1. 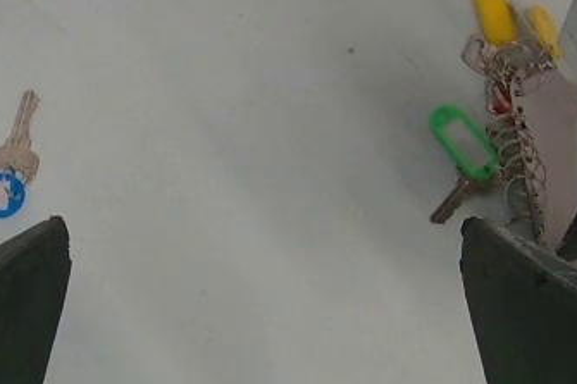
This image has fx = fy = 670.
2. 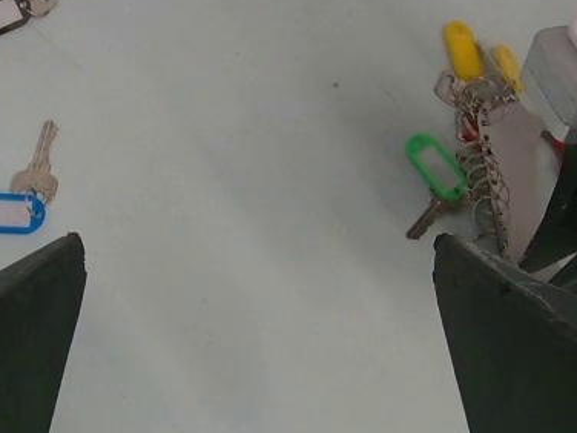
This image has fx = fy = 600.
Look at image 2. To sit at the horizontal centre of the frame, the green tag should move left.
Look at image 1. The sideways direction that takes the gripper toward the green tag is right.
